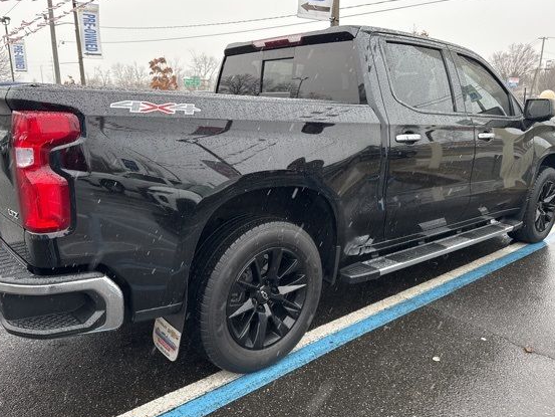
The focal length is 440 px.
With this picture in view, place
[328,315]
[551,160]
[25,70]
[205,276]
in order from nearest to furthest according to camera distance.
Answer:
[205,276]
[328,315]
[551,160]
[25,70]

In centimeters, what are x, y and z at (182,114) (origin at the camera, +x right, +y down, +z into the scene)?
(-42, -42, 195)

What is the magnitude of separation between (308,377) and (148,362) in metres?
0.96

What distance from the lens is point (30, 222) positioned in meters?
1.74

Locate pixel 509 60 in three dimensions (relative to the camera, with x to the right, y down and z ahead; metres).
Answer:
(36.63, -23.32, 69.25)

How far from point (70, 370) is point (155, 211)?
1.28m

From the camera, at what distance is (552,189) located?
15.9ft

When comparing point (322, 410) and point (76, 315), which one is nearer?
point (76, 315)

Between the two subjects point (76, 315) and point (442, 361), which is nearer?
point (76, 315)

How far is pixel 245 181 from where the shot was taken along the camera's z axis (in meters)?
2.19

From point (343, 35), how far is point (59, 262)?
7.23 ft

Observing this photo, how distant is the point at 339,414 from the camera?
2205 millimetres

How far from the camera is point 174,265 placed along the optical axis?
80.9 inches

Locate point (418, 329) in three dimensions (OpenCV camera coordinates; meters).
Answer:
(0.97, 0.83, 3.06)

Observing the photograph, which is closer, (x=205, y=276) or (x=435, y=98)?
(x=205, y=276)

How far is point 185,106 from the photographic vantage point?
1964mm

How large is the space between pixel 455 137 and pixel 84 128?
8.63 feet

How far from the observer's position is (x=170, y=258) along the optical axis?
2.03 metres

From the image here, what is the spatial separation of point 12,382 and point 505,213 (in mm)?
4207

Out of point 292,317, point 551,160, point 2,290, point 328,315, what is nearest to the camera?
point 2,290

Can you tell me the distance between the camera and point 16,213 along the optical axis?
186cm

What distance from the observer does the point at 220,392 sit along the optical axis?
236 centimetres

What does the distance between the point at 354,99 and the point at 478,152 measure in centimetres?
137
